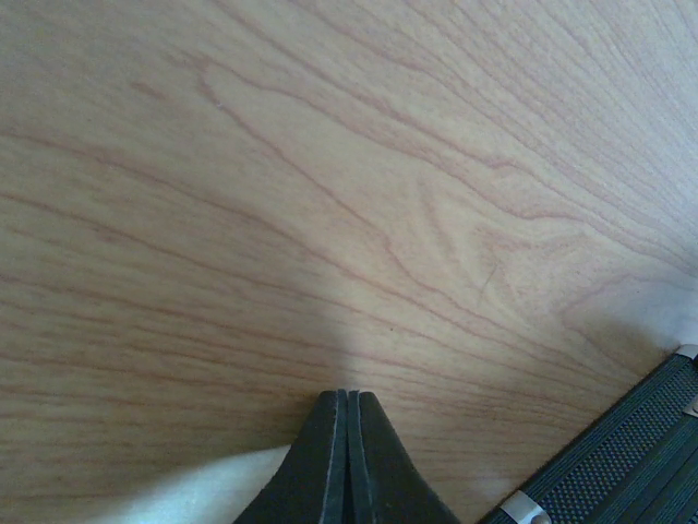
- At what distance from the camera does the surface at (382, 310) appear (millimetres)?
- Approximately 103 mm.
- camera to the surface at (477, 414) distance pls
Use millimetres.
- Estimated at 134 mm.
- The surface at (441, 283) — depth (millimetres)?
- 112 mm from the camera.
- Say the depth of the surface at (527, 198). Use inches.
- I'd say 4.9 in.
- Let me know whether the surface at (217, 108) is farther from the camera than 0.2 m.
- No
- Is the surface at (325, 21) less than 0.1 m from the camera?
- Yes
